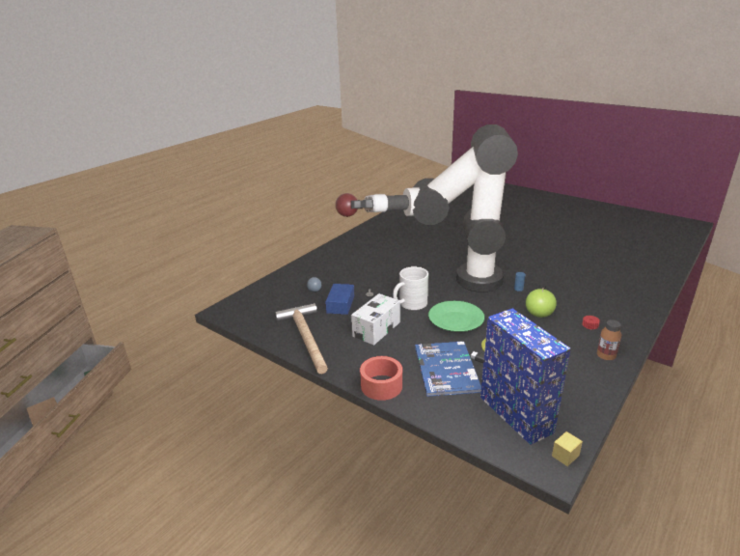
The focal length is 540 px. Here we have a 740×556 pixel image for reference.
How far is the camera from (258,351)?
137.7 centimetres

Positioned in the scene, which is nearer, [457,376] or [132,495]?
[457,376]

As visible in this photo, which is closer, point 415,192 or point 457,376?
point 457,376

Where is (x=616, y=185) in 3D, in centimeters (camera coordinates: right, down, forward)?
(95.1, -35.6, 208.9)

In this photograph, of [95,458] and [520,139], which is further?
[520,139]

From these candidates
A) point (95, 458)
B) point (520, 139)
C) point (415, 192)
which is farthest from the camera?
point (520, 139)

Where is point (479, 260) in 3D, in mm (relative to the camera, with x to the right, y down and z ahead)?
(313, -51, 1546)

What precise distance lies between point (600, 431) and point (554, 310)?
413mm

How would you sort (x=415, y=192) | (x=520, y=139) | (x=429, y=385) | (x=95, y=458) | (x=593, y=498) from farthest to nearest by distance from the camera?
(x=520, y=139) → (x=95, y=458) → (x=593, y=498) → (x=415, y=192) → (x=429, y=385)

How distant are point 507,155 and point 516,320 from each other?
51.2cm

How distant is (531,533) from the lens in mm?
1601

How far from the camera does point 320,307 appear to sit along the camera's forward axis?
4.985 ft

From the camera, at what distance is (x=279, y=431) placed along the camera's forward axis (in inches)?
78.26

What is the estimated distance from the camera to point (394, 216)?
2.077 m

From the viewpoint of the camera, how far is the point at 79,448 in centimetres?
194.3

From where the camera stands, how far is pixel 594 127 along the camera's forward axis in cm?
205.0

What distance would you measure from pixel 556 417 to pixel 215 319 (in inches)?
36.04

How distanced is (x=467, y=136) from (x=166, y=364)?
1.671 metres

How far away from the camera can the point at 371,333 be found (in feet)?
4.401

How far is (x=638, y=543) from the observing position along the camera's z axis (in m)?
1.563

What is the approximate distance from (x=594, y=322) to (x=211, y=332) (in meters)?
1.793

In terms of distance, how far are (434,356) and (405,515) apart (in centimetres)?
66.5

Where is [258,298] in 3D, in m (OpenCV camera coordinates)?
(-0.329, 0.061, 1.571)
